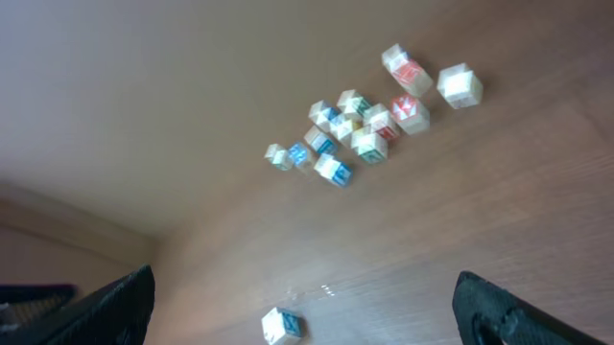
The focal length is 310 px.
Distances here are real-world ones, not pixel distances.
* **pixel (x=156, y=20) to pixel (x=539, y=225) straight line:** 59.6cm.
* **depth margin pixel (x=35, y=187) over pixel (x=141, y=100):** 22.5cm.
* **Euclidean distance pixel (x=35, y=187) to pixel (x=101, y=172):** 22.9cm.
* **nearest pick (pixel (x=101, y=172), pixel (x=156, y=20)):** Pixel (x=156, y=20).
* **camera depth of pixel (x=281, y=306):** 44.3cm.
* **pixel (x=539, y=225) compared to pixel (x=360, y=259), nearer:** Pixel (x=539, y=225).
